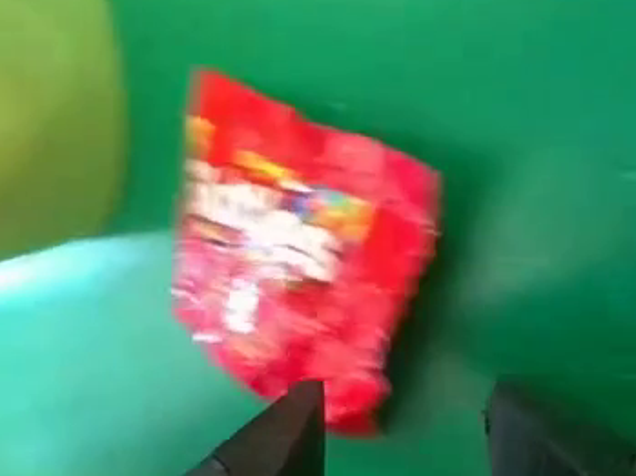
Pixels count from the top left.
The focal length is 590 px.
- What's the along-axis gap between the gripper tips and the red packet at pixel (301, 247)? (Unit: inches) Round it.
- 1 in
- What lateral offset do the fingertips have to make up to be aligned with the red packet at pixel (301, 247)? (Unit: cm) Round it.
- left 2 cm
